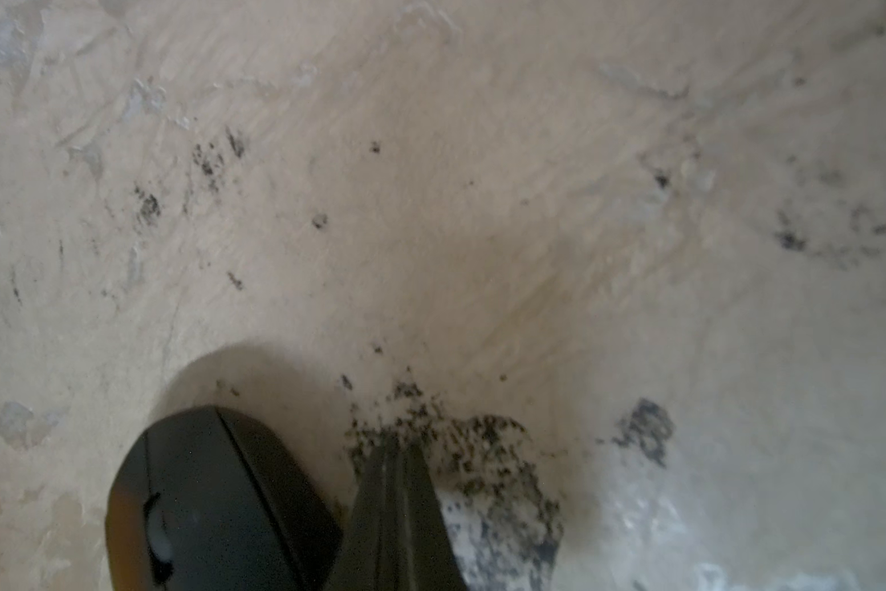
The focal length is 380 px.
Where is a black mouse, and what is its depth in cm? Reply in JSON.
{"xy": [220, 518], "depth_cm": 9.0}
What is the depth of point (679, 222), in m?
0.084
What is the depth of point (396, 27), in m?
0.099
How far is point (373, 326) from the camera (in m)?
0.101
